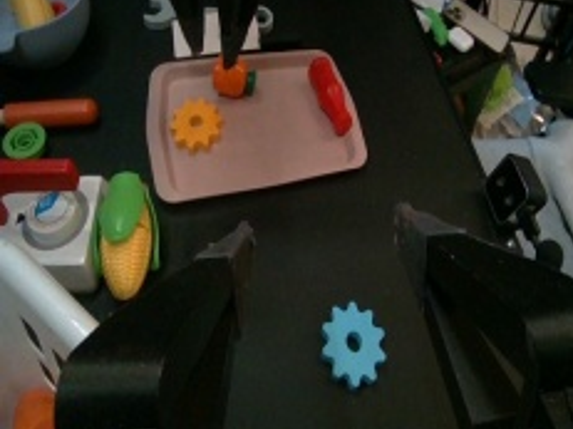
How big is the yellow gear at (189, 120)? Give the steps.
Actual size ≈ 5.0 cm
Edges: (178, 109), (211, 142)
Apparent size = √((211 - 178)² + (142 - 109)²) = 47 px
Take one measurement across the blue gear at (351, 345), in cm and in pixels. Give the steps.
Actual size ≈ 4.5 cm
Edges: (322, 348), (377, 343)
Apparent size = √((377 - 322)² + (348 - 343)²) = 55 px
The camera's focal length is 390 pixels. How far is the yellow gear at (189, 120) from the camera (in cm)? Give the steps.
Depth = focal length × actual size / apparent size = 390 × 5.0 / 47 = 41.5 cm
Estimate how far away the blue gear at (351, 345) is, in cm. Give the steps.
Depth = focal length × actual size / apparent size = 390 × 4.5 / 55 = 31.9 cm
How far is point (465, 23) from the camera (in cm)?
98.9
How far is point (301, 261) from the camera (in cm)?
36.3
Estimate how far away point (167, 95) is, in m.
0.44
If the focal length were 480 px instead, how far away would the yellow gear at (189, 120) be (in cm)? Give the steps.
Depth = focal length × actual size / apparent size = 480 × 5.0 / 47 = 51.1 cm
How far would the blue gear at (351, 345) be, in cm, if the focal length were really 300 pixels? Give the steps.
Depth = focal length × actual size / apparent size = 300 × 4.5 / 55 = 24.5 cm
